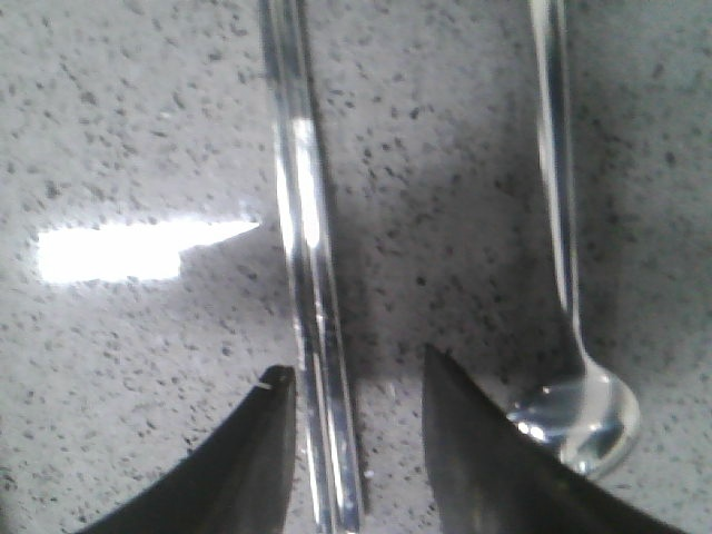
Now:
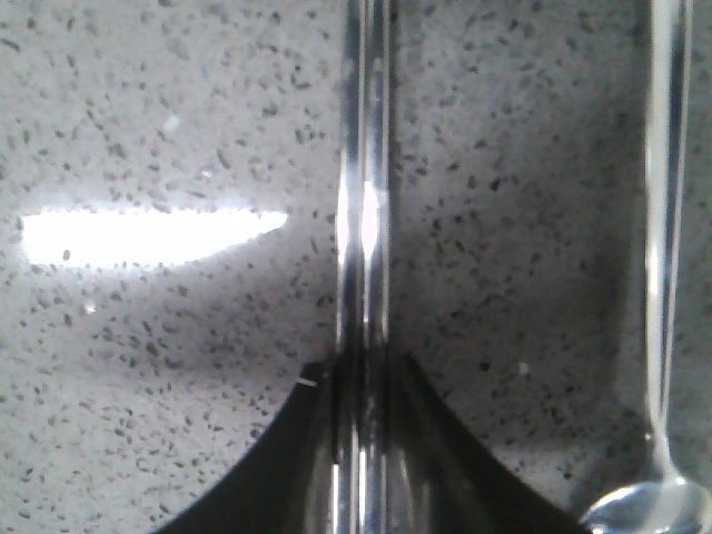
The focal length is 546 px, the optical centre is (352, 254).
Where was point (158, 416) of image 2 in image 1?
[140, 338]
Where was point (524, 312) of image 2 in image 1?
[450, 229]
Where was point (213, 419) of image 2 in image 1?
[188, 340]
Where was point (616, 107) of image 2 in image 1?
[511, 42]
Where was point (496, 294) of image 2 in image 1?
[425, 213]
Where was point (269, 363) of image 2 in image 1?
[233, 286]
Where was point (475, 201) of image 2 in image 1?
[399, 132]
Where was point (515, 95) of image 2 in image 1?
[424, 36]
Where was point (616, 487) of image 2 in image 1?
[549, 389]
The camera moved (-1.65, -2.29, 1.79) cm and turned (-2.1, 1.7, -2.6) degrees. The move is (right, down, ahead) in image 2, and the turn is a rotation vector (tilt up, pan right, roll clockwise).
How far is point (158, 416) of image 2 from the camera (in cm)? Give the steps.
Same point in image 1: (140, 338)
Lens distortion: small
Corrected for the turn = (140, 338) rotated by (2.1, -1.7, 2.6) degrees = (119, 308)
Shift in y = 308 - 416 = -108 px
Pixels from centre = 308 - 254 = 54 px
Depth = (focal length · move down - pixels from centre · move ahead) / shift = (546 · (-2.29) - 54 · 1.79) / (-108) = (-1250.34 - 96.66) / (-108) = -1347 / (-108) = 12.5 cm
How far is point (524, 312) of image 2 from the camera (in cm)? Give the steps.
Same point in image 1: (450, 229)
Lens distortion: small
Corrected for the turn = (450, 229) rotated by (2.1, -1.7, 2.6) degrees = (435, 213)
Shift in y = 213 - 312 = -99 px
Pixels from centre = 213 - 254 = -41 px
Depth = (focal length · move down - pixels from centre · move ahead) / shift = (546 · (-2.29) - (-41) · 1.79) / (-99) = (-1250.34 - (-73.39)) / (-99) = -1176.95 / (-99) = 11.9 cm
